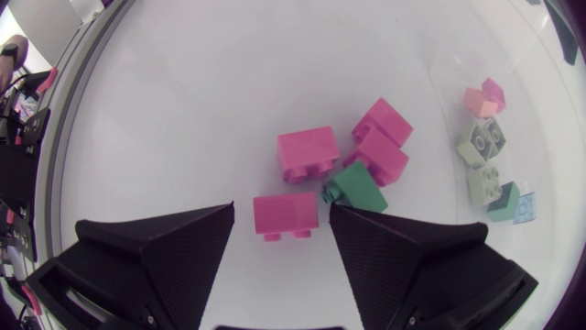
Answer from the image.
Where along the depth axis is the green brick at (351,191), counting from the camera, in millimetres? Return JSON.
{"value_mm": 107}
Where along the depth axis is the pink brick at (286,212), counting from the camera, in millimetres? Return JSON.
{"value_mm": 102}
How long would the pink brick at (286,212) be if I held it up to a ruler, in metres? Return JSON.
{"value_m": 0.032}
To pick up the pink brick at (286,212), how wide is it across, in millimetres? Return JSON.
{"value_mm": 19}
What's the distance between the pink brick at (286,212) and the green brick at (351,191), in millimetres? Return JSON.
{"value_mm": 36}
